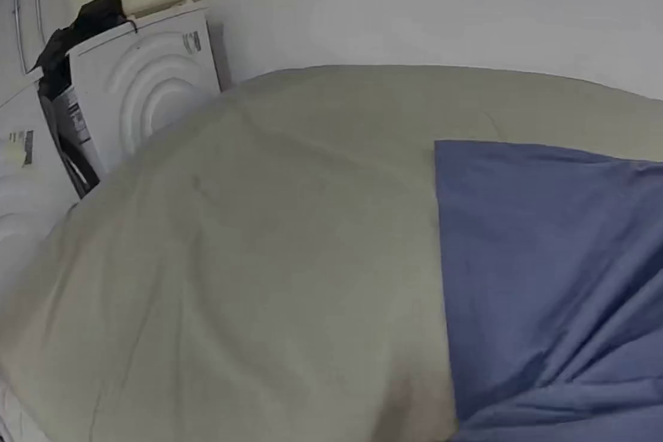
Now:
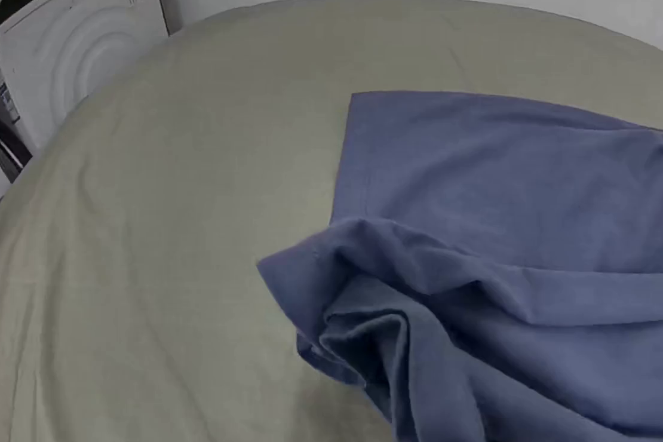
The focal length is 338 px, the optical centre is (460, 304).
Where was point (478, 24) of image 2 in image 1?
[499, 90]
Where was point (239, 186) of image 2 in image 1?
[367, 192]
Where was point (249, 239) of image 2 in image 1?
[386, 219]
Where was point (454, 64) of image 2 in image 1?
[491, 123]
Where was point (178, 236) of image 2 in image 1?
[325, 218]
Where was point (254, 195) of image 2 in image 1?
[381, 197]
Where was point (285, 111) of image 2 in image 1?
[381, 151]
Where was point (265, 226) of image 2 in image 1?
[395, 213]
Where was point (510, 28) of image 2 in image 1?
[524, 92]
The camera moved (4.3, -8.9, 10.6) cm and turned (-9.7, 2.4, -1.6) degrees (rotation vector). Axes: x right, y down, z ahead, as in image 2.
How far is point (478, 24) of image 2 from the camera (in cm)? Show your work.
Same point in image 1: (499, 90)
Lens distortion: too large to triangulate
Depth by eye ≈ 42.9 cm
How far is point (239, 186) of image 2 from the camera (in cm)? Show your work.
Same point in image 1: (367, 192)
Lens distortion: too large to triangulate
Depth by eye ≈ 18.3 cm
